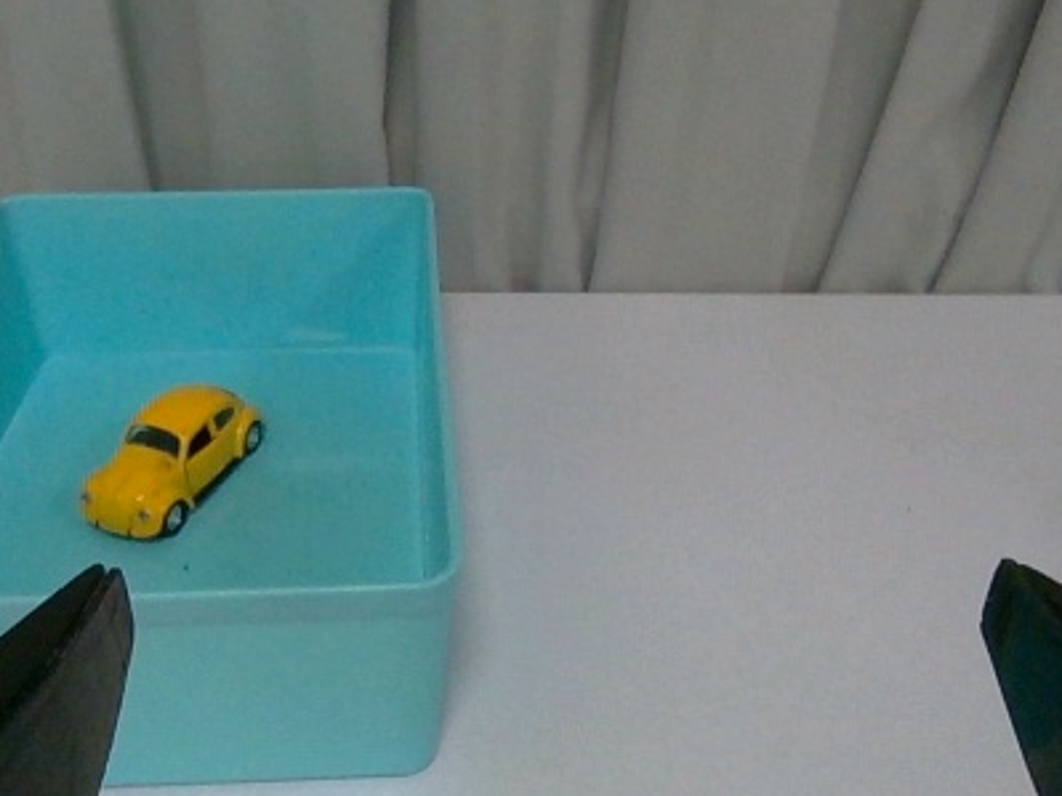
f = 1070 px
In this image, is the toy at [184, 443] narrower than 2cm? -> No
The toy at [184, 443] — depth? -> Close to 47.3cm.
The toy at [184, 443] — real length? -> Roughly 8.4cm.
